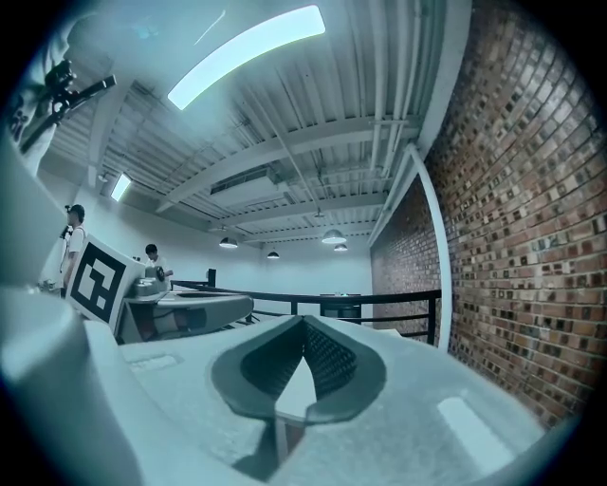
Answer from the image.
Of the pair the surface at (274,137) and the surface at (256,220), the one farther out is the surface at (256,220).
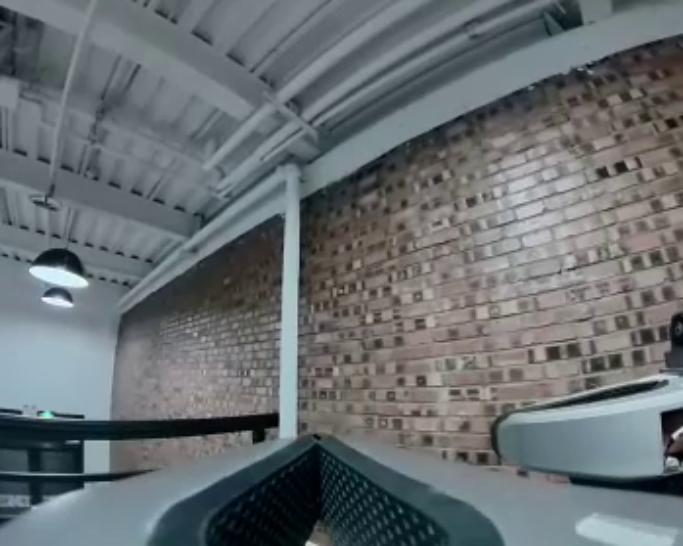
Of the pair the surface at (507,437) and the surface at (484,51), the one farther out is the surface at (484,51).
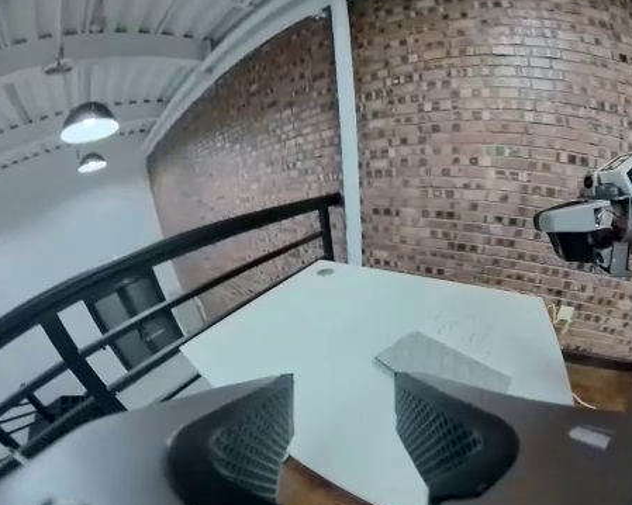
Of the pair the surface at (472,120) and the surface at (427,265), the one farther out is the surface at (427,265).
